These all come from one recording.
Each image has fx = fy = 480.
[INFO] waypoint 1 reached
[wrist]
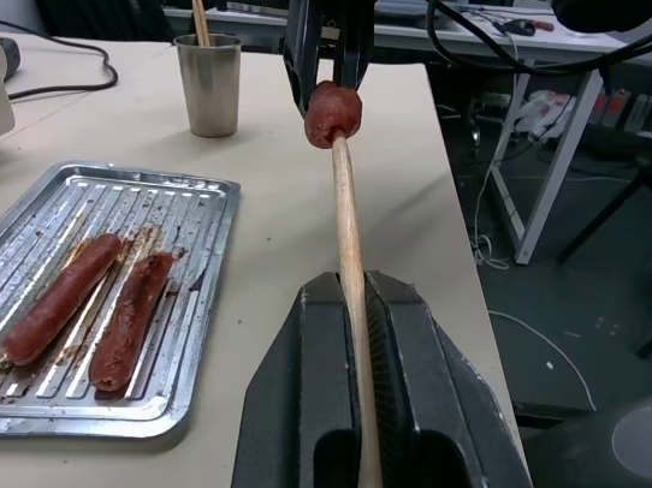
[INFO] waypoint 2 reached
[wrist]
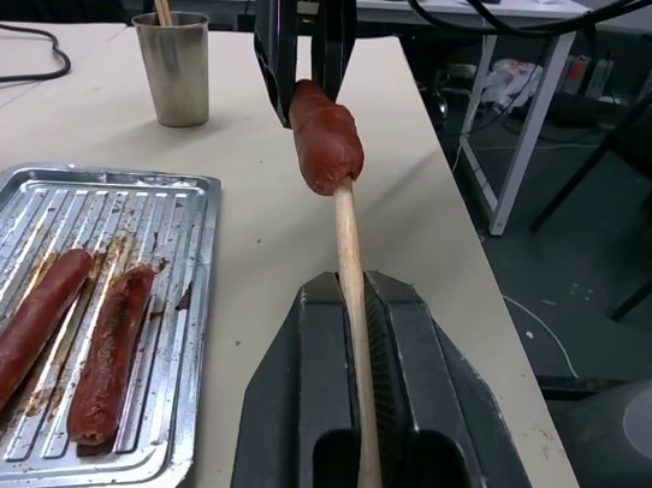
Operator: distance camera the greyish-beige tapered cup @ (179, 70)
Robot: 39.4cm
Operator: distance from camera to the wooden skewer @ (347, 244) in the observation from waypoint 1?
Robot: 10.9cm
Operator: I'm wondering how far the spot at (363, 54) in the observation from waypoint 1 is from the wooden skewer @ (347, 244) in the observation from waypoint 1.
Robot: 17.3cm
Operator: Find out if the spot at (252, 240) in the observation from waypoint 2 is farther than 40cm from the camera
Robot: no
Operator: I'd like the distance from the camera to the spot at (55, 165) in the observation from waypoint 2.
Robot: 32.3cm
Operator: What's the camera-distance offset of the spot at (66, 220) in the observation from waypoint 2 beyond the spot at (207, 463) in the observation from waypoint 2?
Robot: 11.4cm
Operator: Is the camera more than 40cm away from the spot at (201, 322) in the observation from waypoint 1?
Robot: no
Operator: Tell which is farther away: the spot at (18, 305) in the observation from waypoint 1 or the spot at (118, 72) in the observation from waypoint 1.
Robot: the spot at (118, 72) in the observation from waypoint 1
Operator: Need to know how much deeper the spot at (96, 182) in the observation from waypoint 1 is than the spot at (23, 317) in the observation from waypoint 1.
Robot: 14.1cm
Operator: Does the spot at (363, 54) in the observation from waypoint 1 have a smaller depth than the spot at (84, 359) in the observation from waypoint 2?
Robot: no
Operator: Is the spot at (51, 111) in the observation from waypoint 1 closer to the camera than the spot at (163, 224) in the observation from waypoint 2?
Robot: no
